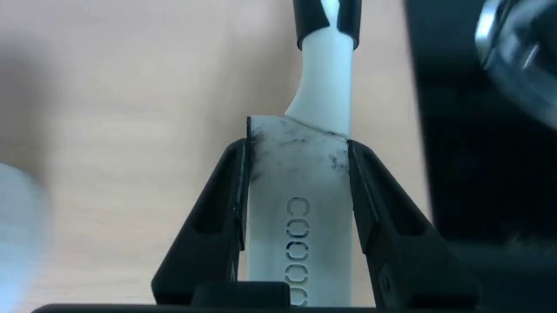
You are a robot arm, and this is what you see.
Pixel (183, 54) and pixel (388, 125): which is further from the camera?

pixel (183, 54)

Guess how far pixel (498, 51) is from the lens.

26.0 centimetres from the camera.

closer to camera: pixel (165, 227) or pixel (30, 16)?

Pixel (165, 227), it seems.

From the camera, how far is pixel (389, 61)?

Looks like 27.6 centimetres.

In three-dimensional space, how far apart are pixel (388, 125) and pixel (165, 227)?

Looks like 20.5 centimetres.

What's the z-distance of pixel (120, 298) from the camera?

About 20.0 centimetres from the camera.

